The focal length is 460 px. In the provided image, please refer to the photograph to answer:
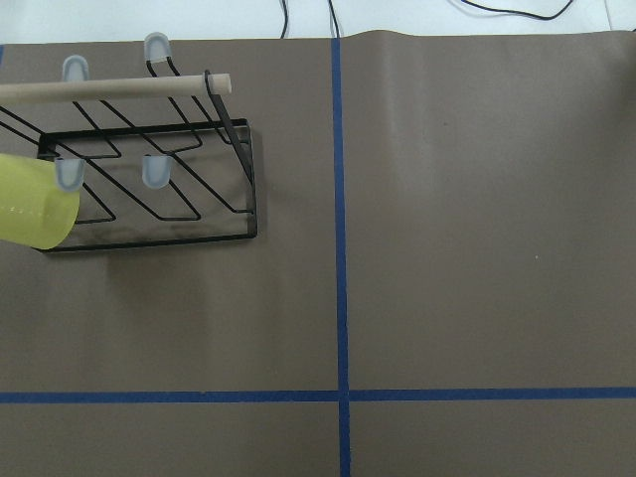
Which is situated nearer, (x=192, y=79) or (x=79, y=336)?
(x=192, y=79)

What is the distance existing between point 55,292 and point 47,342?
0.163ft

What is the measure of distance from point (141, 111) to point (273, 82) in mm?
154

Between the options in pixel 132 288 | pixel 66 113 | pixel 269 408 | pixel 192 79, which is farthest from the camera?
pixel 66 113

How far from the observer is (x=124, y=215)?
19.23 inches

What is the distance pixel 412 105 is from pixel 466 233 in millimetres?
156

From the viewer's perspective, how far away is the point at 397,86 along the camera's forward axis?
52.4 centimetres

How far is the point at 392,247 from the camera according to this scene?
0.475m

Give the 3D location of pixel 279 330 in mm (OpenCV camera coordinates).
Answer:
(-38, 89, 455)

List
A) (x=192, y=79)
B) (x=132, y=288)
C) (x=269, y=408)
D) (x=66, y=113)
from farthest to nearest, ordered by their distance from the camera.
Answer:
(x=66, y=113) → (x=132, y=288) → (x=269, y=408) → (x=192, y=79)

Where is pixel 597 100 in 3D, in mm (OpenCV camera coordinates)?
(314, -157, 516)

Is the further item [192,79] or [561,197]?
[561,197]

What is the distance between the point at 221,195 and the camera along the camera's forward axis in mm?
492

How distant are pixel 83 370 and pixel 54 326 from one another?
55 mm

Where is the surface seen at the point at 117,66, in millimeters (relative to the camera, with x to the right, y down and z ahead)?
(-235, -205, 540)

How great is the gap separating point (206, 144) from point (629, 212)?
45.7 cm

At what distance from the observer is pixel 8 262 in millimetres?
478

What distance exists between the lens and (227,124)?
1.255 feet

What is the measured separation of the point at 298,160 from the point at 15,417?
0.377m

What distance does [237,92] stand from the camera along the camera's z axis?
1.728 ft

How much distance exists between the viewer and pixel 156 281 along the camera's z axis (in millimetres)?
470

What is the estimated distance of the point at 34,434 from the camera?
1.422 feet
